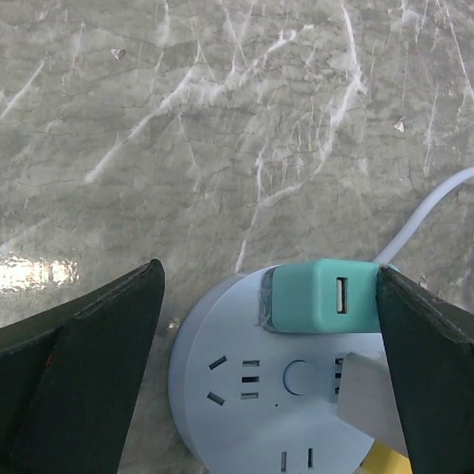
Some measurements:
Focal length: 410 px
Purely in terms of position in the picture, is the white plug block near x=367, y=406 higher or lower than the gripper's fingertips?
lower
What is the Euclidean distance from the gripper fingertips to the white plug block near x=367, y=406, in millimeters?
63
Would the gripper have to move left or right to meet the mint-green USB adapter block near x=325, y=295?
right
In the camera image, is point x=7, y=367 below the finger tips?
yes
